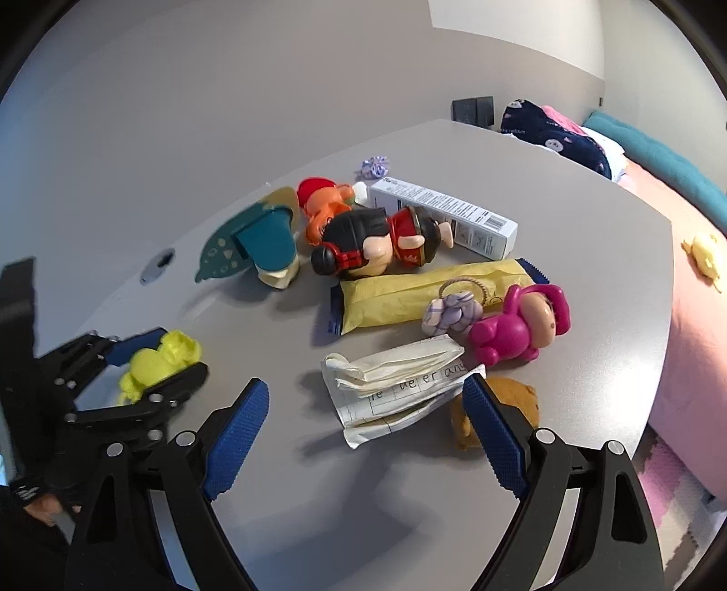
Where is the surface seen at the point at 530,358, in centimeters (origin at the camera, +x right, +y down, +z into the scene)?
(10.1, 3.1, 14.6)

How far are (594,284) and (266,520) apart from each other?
289 millimetres

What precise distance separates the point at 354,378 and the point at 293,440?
55 millimetres

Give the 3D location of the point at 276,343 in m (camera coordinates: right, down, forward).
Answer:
(-0.062, 0.026, 0.191)

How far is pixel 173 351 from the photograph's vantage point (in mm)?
172

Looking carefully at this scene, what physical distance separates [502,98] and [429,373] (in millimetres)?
812

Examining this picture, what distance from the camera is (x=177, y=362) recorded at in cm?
16.7

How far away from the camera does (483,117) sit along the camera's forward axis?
538 mm

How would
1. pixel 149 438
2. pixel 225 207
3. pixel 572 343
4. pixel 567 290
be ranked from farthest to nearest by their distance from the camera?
pixel 225 207, pixel 567 290, pixel 572 343, pixel 149 438

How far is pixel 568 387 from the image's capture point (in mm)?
134

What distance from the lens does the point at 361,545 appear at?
104 millimetres

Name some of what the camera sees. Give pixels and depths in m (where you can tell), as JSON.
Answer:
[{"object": "yellow foil snack wrapper", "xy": [423, 291], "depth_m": 0.172}, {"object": "magenta doll", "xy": [523, 328], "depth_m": 0.133}, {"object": "white cardboard box", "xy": [445, 216]}, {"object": "teal toy", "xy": [258, 241], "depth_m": 0.197}]

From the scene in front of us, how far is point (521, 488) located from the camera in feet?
0.189

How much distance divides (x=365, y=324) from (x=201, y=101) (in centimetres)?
34.2

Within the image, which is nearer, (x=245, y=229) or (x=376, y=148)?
(x=245, y=229)

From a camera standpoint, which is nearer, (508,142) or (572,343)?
(572,343)

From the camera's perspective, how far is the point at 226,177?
32.5cm

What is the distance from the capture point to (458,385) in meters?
0.140
